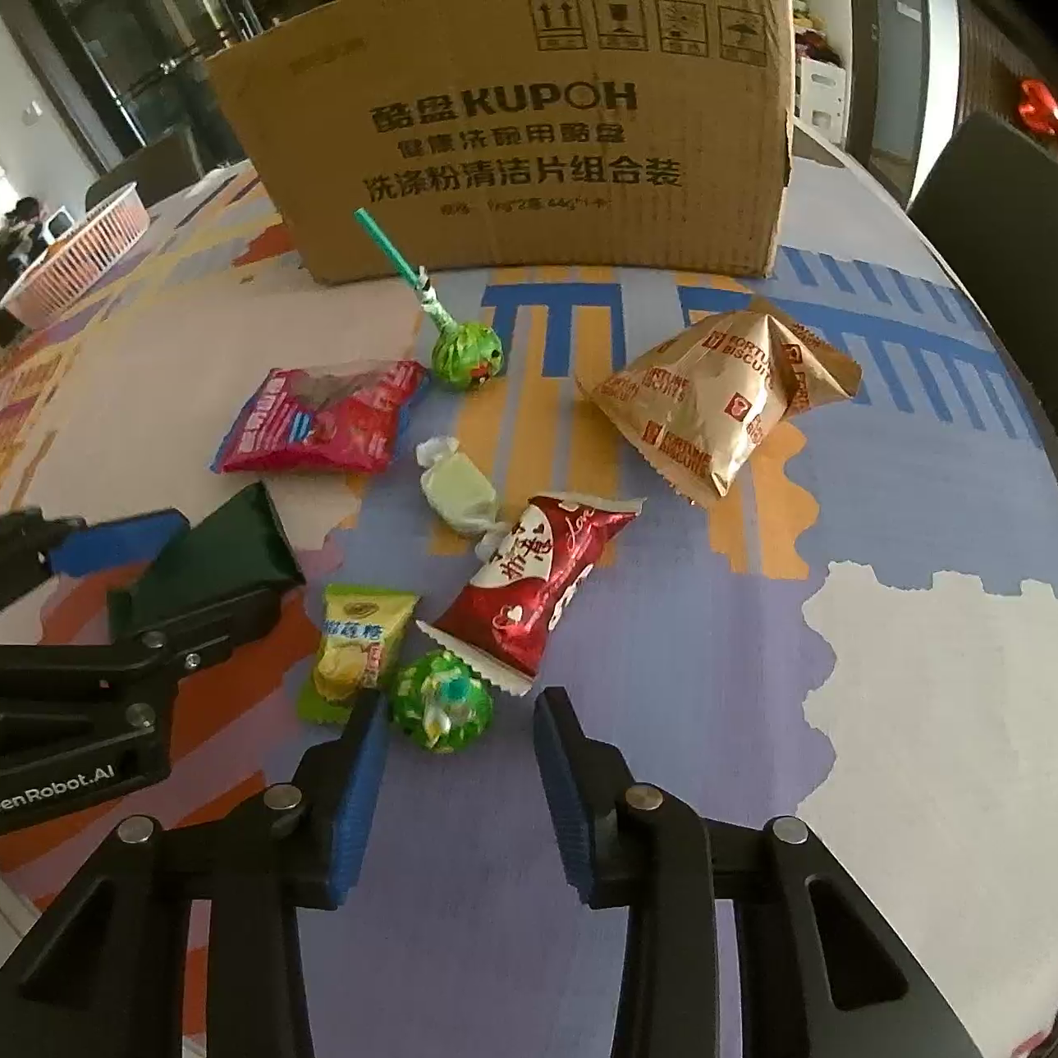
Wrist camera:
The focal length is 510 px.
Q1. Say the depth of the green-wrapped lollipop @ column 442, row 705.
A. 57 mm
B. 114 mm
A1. B. 114 mm

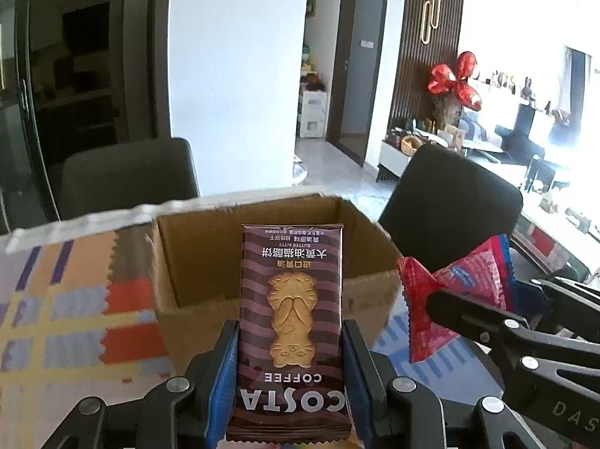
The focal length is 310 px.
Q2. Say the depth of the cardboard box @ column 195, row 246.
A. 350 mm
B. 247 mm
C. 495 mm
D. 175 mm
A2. A. 350 mm

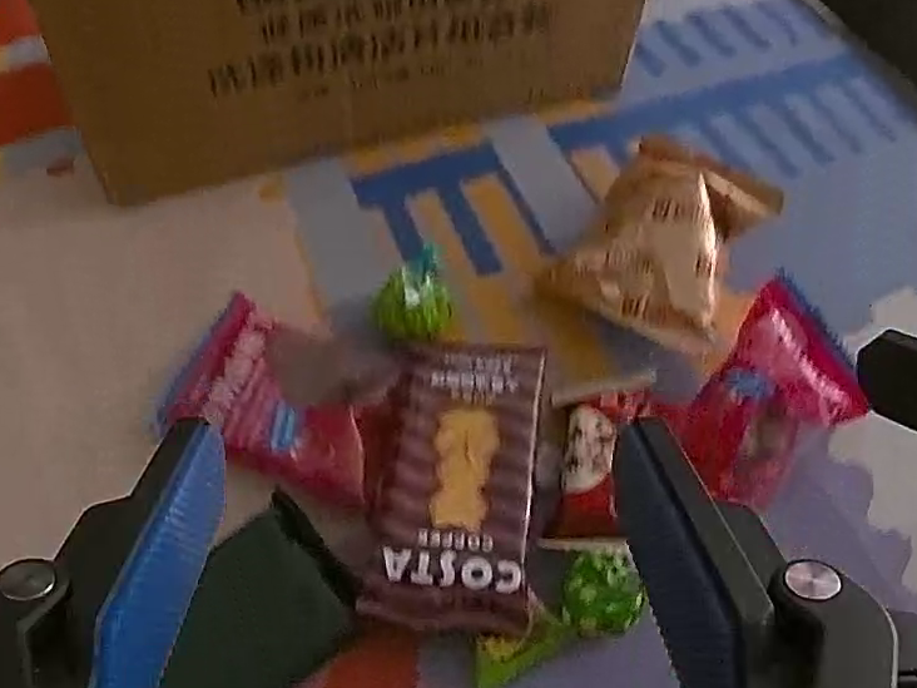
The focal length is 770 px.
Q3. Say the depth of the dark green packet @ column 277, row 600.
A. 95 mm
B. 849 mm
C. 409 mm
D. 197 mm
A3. D. 197 mm

